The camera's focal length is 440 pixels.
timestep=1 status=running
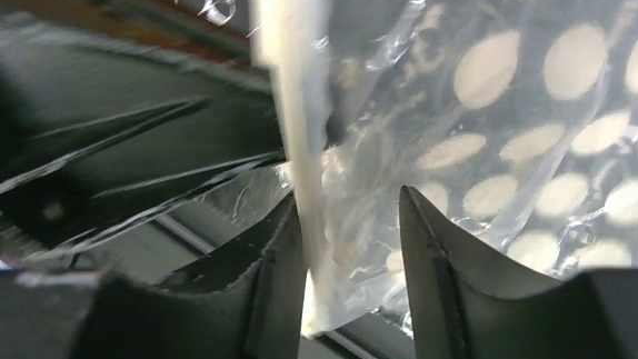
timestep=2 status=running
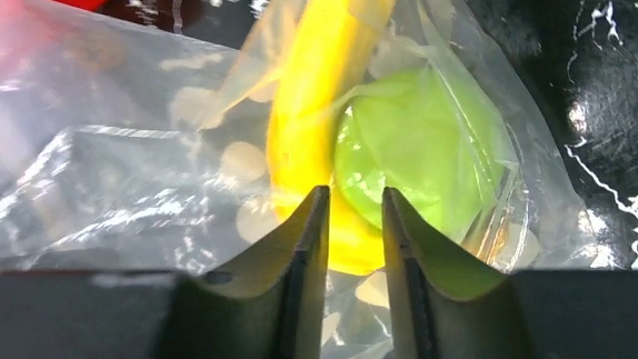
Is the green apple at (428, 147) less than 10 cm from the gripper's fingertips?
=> yes
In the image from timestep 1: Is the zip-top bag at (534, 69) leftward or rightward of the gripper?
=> right
